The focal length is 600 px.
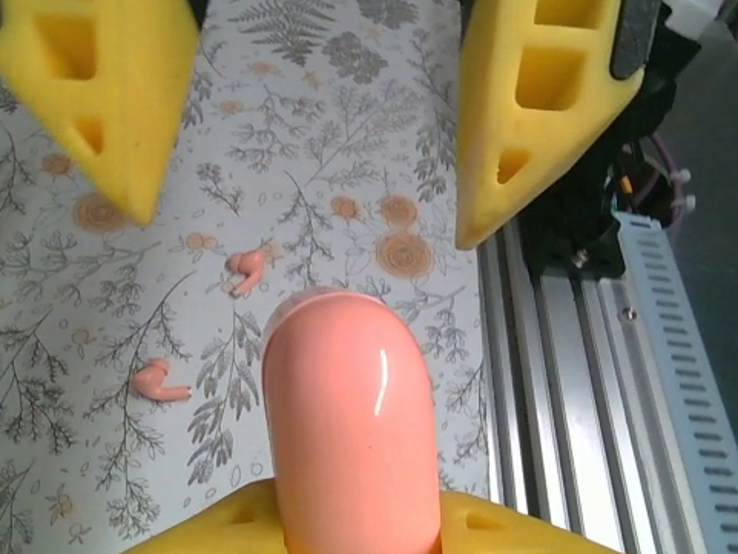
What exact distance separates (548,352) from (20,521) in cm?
31.3

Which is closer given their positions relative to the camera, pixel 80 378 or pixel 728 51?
pixel 80 378

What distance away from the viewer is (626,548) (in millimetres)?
317

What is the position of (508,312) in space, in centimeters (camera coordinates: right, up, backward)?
(9.4, -2.4, -40.3)

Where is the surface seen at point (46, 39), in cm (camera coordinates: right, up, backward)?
(-5.5, 4.1, -10.1)

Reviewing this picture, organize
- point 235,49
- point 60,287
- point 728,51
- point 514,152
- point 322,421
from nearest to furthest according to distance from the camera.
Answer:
point 322,421 → point 514,152 → point 60,287 → point 235,49 → point 728,51

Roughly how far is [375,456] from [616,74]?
0.075 metres

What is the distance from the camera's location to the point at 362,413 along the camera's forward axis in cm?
6.8

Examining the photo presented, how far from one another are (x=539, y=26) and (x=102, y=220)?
0.354 meters

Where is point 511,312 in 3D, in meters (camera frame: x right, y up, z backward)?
(0.096, -0.024, -0.405)

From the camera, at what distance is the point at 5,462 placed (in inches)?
11.42

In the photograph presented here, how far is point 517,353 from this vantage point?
0.385 m

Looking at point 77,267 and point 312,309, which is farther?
point 77,267

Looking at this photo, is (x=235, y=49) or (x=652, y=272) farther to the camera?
(x=235, y=49)

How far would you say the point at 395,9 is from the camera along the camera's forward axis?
23.50 inches

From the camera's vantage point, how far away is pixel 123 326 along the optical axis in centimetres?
34.6

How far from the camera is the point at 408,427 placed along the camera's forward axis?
0.230 ft

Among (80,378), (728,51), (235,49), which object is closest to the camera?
(80,378)

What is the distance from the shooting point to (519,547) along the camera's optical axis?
0.070m

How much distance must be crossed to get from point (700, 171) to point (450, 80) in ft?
0.759

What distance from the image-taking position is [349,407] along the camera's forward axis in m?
0.068

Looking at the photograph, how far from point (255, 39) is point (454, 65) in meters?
0.181

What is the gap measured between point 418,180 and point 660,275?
191mm
